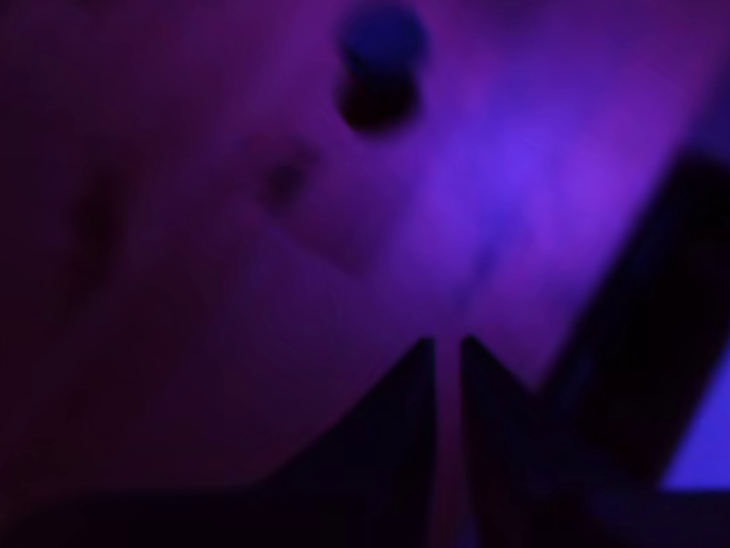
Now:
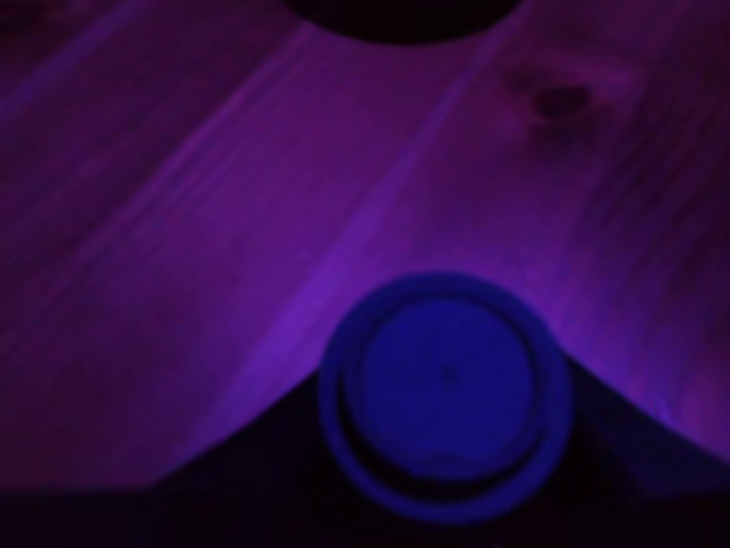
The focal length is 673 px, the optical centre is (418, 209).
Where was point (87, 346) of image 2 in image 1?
[230, 30]
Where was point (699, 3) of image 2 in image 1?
out of view
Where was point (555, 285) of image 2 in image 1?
[428, 7]
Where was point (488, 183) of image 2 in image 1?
out of view
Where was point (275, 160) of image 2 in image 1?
out of view
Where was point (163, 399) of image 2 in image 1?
[261, 50]
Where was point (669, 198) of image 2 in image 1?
out of view
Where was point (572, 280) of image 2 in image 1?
[436, 5]
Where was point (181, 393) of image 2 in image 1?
[268, 48]
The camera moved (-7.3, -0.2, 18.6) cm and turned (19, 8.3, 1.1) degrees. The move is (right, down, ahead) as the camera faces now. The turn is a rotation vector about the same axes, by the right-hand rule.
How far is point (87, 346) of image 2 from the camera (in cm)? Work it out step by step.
Same point in image 1: (230, 30)
Lens distortion: small
Corrected for the turn = (230, 30) rotated by (-19, -8.3, -1.1) degrees = (125, 259)
Parallax in y = 259 - 346 = -87 px
Pixels from centre = 259 - 209 = 50 px
Depth = (focal length * move down - pixels from centre * move ahead) / parallax = (673 * (-0.2) - 50 * 18.6) / (-87) = (-134.6 - 930) / (-87) = -1064.6 / (-87) = 12.2 cm
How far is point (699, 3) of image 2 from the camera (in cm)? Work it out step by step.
Same point in image 1: out of view, so can't triangulate
Depth ≈ 20.0 cm
